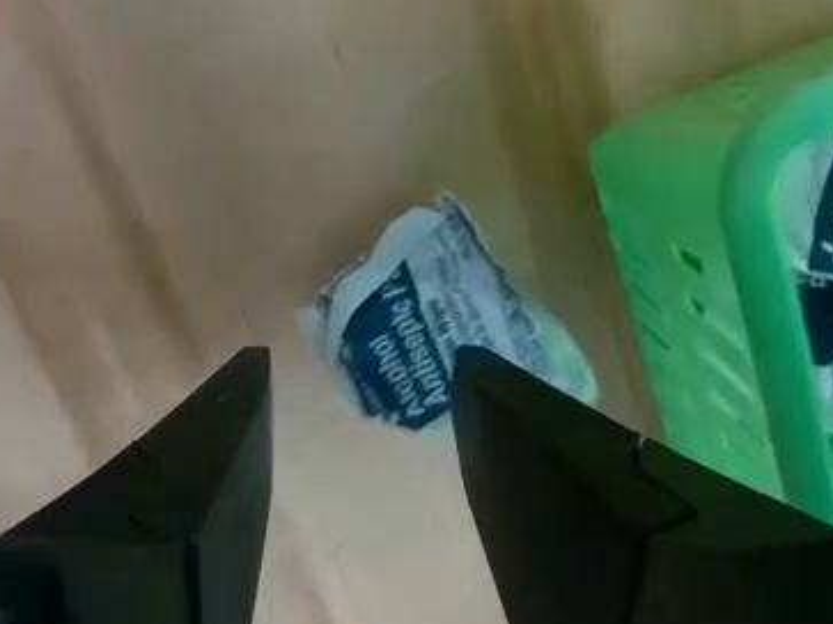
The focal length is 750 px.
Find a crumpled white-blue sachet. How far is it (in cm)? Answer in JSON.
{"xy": [439, 338], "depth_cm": 11.3}
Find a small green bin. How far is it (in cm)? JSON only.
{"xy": [680, 276], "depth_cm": 9.4}
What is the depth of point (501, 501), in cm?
8.8
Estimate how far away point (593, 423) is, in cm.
7.9
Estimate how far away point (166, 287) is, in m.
0.115
